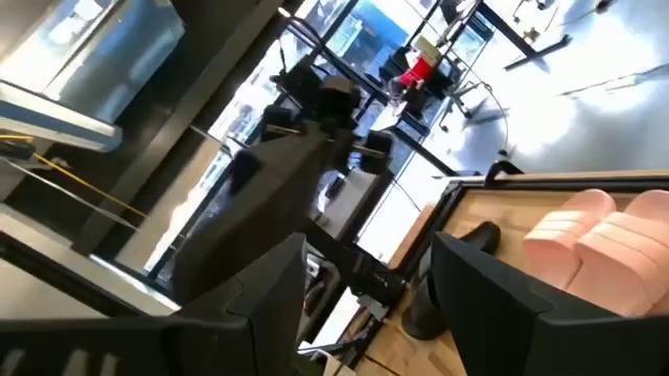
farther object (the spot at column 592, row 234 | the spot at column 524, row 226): The spot at column 524, row 226
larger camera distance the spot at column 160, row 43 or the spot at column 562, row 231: The spot at column 160, row 43
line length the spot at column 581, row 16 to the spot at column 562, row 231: 11.1 feet
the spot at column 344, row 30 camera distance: 12.0 feet
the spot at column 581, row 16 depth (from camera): 9.6 feet
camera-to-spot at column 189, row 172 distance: 11.2 feet
